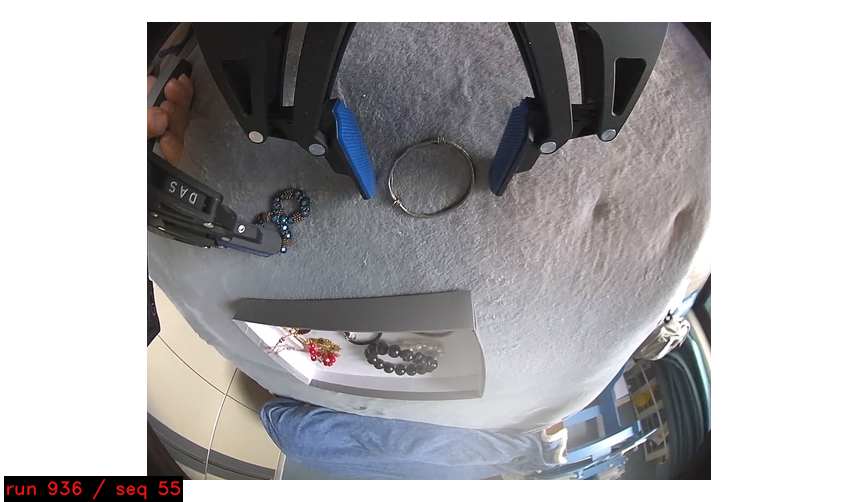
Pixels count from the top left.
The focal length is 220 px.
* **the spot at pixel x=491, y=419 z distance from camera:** 20.2 in
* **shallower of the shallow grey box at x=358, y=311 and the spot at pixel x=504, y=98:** the spot at pixel x=504, y=98
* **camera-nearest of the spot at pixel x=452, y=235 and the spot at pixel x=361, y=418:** the spot at pixel x=452, y=235
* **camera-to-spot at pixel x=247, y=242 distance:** 4.7 in
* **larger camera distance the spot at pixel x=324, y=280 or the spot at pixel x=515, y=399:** the spot at pixel x=515, y=399
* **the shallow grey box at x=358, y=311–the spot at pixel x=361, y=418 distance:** 33.9 in
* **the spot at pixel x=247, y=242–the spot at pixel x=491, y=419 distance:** 28.3 in
